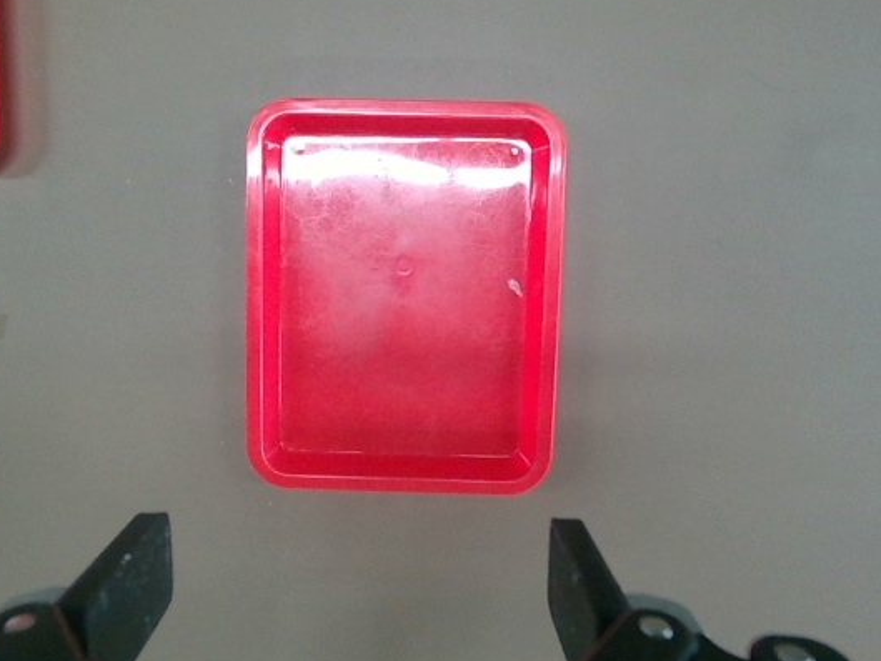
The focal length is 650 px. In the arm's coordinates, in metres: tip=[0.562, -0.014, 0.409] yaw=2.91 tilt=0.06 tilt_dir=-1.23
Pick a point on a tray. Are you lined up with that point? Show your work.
Tray: pixel (407, 218)
Spot straight below the gripper: (407, 332)
Error right in the picture: about 0.001 m
Error up in the picture: about 0.101 m
Picture right, in the arm's axes = (cos(yaw), sin(yaw)) = (cos(2.91), sin(2.91)) = (-0.973, 0.230)
Picture up, in the arm's axes = (-sin(yaw), cos(yaw)) = (-0.230, -0.973)
Move = error right * picture right + error up * picture up = 0.001 * (-0.973, 0.230) + 0.101 * (-0.230, -0.973) = (-0.024, -0.098) m
Target = tip + move = (0.562, -0.014) + (-0.024, -0.098) = (0.538, -0.112) m
Distance to move = sqrt((-0.024)^2 + (-0.098)^2) = 0.101 m
Lined up (within 0.02 m)? 0.101 >= 0.02, so no
